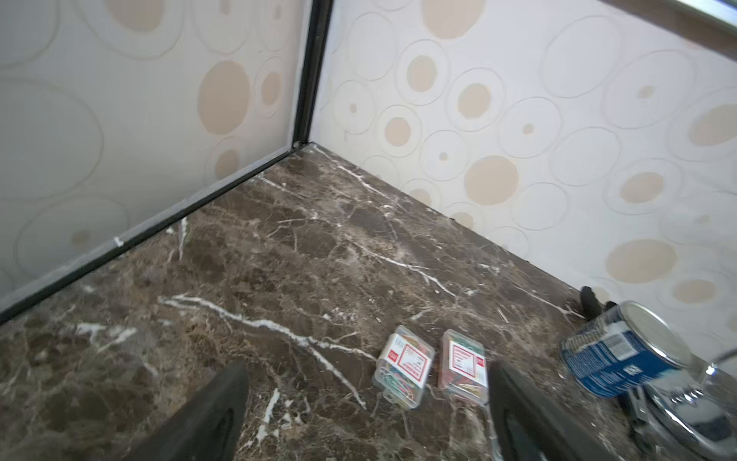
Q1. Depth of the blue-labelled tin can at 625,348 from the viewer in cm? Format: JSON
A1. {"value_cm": 33.3}

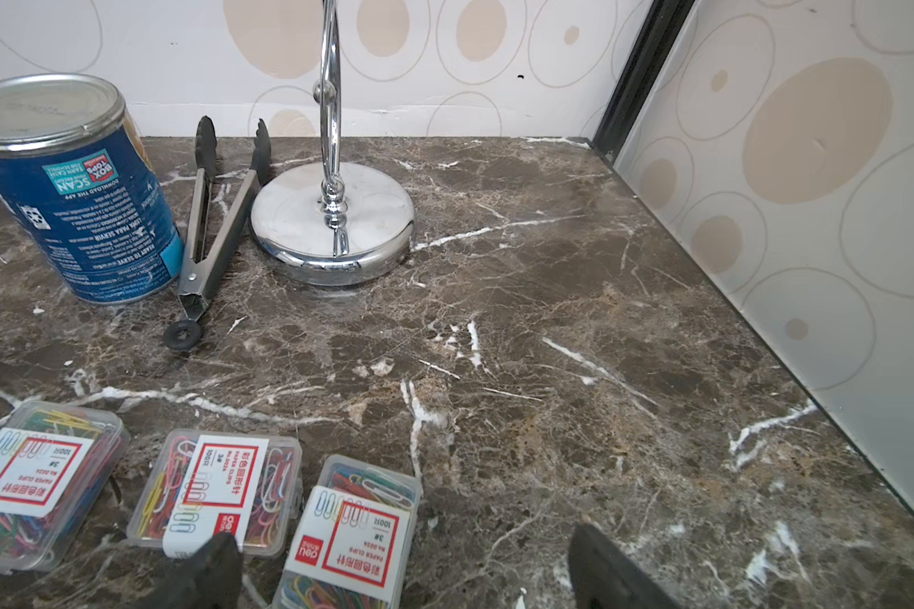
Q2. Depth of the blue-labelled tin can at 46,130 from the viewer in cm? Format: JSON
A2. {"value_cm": 20.4}

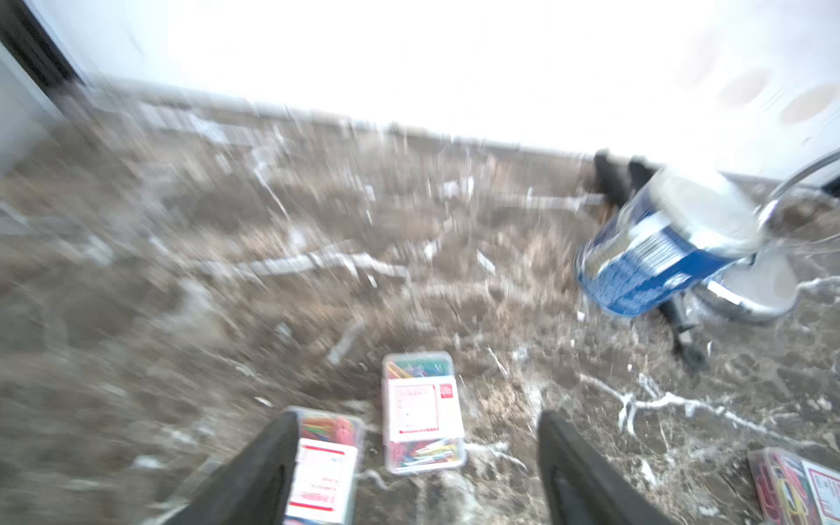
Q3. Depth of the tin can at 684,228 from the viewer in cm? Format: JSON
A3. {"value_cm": 21.3}

